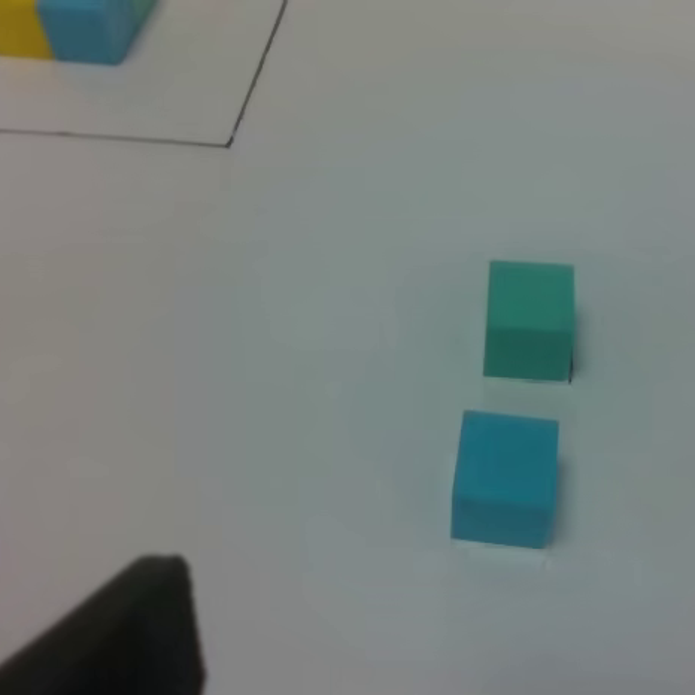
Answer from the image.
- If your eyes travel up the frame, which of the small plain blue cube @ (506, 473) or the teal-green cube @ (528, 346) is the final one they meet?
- the teal-green cube
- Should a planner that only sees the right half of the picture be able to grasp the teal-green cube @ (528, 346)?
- yes
